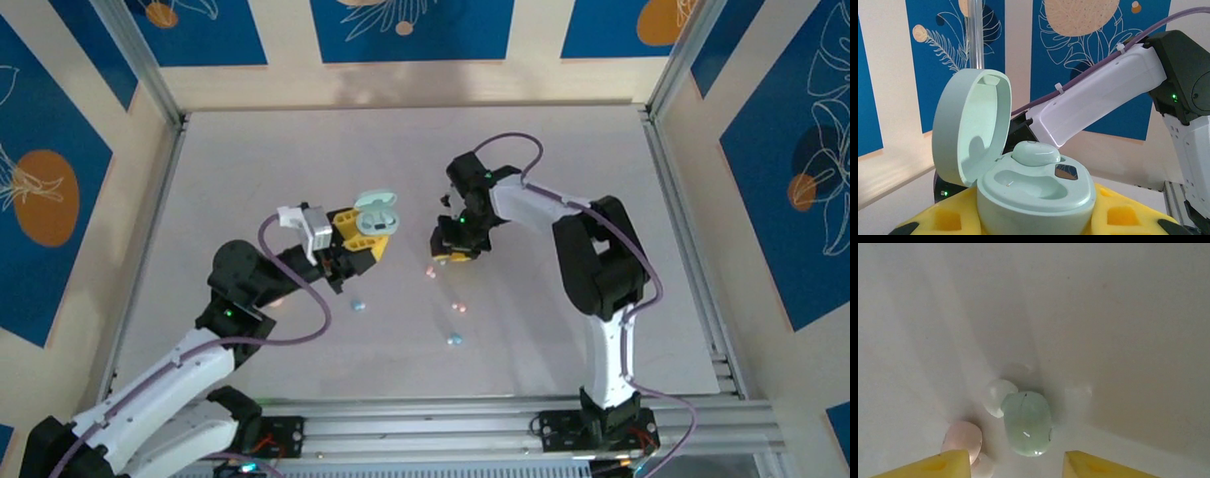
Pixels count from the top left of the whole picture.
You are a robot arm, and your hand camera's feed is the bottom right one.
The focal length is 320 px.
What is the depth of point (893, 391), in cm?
13.8
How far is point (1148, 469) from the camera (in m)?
0.099
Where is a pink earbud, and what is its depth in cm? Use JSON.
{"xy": [964, 439], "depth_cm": 11.7}
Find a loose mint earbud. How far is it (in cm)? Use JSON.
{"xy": [1026, 422], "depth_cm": 9.8}
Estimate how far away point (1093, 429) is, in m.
0.101
